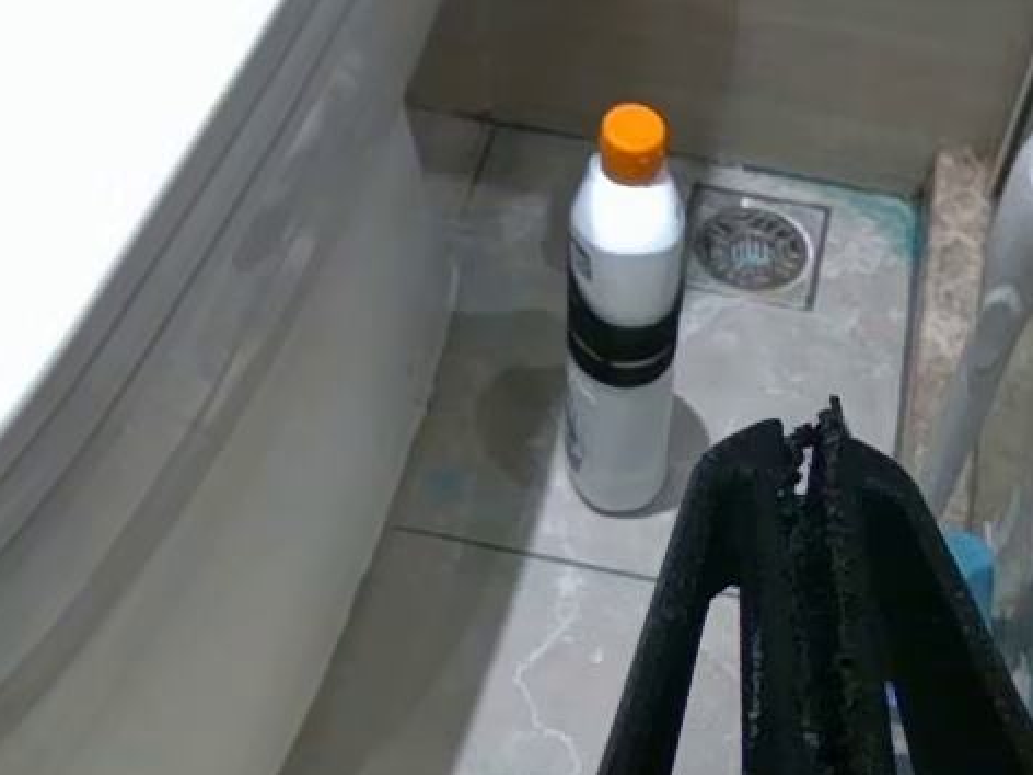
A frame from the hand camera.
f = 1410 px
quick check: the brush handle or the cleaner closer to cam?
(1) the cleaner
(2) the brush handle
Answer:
(2)
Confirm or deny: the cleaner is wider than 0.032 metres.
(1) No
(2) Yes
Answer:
(2)
